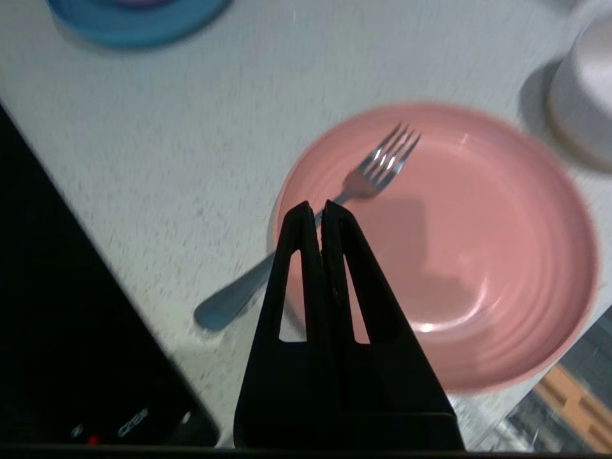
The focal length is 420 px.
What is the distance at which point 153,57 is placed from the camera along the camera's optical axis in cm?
34.8

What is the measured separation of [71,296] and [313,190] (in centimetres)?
17.8

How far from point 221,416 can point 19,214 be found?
0.21 meters

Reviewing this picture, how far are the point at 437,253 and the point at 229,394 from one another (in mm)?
155

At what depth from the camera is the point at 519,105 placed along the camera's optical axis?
0.29 m

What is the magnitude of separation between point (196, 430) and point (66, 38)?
35.8 cm

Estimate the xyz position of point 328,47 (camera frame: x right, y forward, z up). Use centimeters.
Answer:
(1.7, 33.2, 14.5)

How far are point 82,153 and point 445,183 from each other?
10.82 inches

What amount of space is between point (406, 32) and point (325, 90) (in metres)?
0.08

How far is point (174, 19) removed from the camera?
34.9cm

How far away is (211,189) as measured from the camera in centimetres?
29.6

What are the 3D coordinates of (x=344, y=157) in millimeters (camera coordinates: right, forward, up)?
(26, 289, 50)

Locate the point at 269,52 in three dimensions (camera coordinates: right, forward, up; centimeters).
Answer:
(-3.1, 33.7, 14.5)

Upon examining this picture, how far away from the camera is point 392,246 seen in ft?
0.88

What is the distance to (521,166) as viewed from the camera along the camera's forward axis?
27.5cm

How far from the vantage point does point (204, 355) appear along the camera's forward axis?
25.3 cm

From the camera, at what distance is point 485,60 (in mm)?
311

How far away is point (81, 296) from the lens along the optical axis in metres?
0.27
